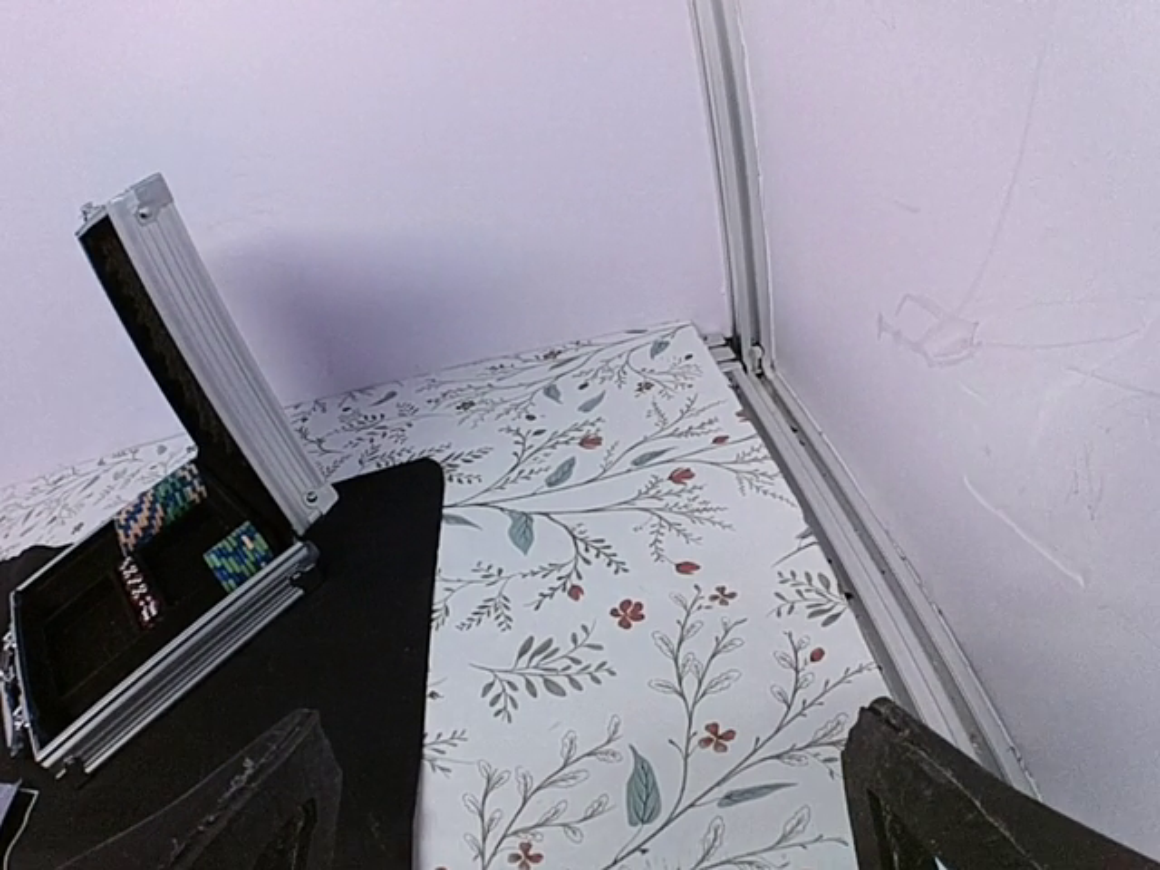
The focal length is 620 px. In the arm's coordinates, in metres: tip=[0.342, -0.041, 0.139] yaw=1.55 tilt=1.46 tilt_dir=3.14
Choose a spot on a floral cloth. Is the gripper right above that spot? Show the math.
Floral cloth: pixel (655, 671)
Spot straight below the gripper: below the picture
Error right in the picture ≈ 0.007 m
Error up in the picture ≈ 0.107 m
Picture right, in the arm's axes = (cos(yaw), sin(yaw)) = (cos(1.55), sin(1.55)) = (0.021, 1.000)
Picture up, in the arm's axes = (-sin(yaw), cos(yaw)) = (-1.000, 0.021)
Move = error right * picture right + error up * picture up = 0.007 * (0.021, 1.000) + 0.107 * (-1.000, 0.021) = (-0.107, 0.009) m
Goal = tip + move = (0.342, -0.041) + (-0.107, 0.009) = (0.235, -0.032) m
Length of the move = sqrt((-0.107)^2 + 0.009^2) = 0.107 m
Lined up (within 0.02 m)? 0.107 >= 0.02, so no
